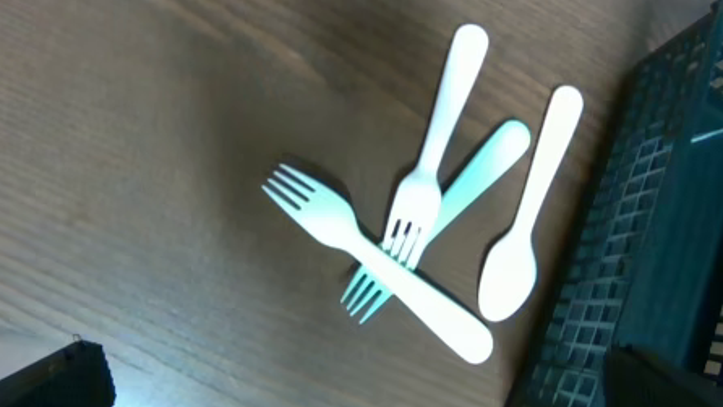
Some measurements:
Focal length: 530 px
Pushing the dark basket @ [712, 276] from its left side in the image, would it travel toward the edge or the middle of the photo?

The edge

If the robot grabbed at the view's centre and missed the dark basket @ [712, 276], on which side of the dark basket @ [712, 276] did that attempt land, right or left?

Left

